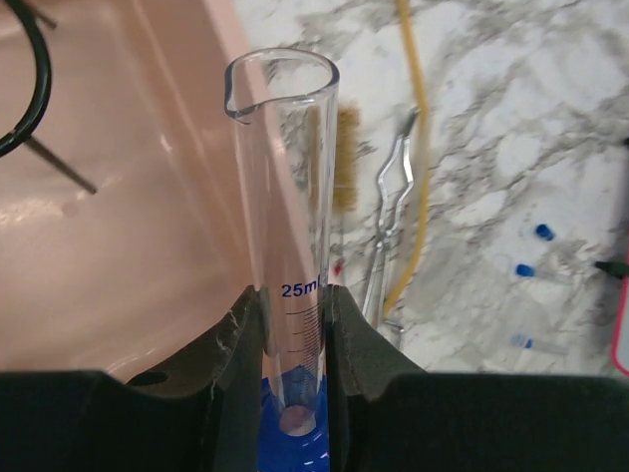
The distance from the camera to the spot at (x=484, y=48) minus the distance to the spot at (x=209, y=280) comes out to ninety-two millimetres.
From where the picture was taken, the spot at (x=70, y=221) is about two hundred eighty-nine millimetres away.
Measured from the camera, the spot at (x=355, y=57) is three hundred sixty-four millimetres away.
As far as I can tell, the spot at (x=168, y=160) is three hundred eight millimetres from the camera.
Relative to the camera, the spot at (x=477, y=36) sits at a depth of four hundred fourteen millimetres.
